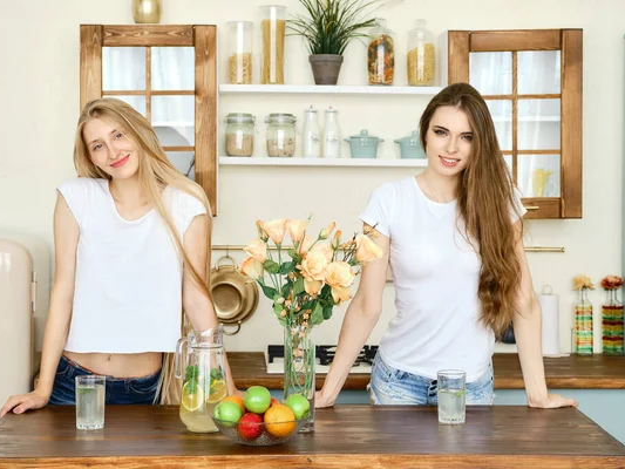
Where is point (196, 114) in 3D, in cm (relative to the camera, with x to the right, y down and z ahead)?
(-43, -45, 374)

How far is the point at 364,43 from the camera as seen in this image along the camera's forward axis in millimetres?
4045

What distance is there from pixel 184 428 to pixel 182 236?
60cm

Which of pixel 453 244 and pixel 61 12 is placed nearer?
pixel 453 244

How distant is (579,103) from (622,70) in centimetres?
35

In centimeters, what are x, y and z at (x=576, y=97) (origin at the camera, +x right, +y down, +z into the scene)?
(102, -53, 387)

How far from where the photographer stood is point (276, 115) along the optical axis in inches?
152

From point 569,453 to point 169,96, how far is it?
87.3 inches

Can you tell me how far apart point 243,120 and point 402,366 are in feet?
5.00

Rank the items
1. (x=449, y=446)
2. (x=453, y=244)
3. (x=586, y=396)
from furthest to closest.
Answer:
1. (x=586, y=396)
2. (x=453, y=244)
3. (x=449, y=446)

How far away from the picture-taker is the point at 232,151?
3.85 m

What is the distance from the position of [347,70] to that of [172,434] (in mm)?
2202

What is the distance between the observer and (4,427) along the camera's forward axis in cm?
226

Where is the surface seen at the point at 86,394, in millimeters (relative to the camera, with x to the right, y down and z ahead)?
(-504, 357, 2224)

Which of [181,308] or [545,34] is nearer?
[181,308]

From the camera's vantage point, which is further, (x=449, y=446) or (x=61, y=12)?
(x=61, y=12)

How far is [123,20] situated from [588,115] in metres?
1.91

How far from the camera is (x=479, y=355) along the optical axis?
2635 mm

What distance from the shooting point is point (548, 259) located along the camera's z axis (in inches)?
163

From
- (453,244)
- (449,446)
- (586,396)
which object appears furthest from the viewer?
(586,396)

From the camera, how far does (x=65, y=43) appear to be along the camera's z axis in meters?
3.98

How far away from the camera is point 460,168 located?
2.59 m

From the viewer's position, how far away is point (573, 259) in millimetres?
4148
